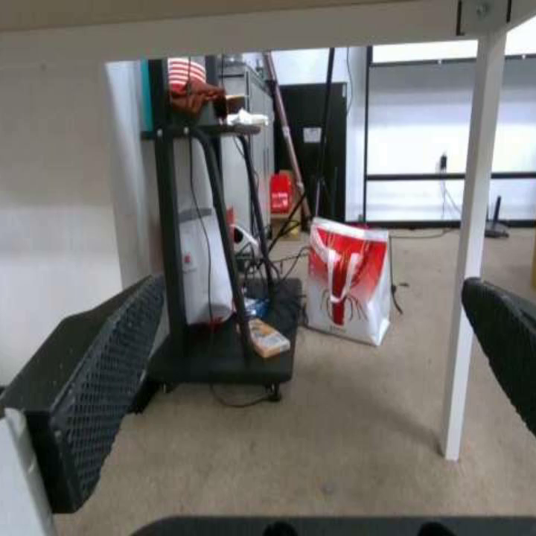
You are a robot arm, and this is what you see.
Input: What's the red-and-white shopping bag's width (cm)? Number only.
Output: 31.1
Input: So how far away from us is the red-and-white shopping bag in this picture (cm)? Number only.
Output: 126.9
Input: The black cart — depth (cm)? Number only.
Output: 111.0
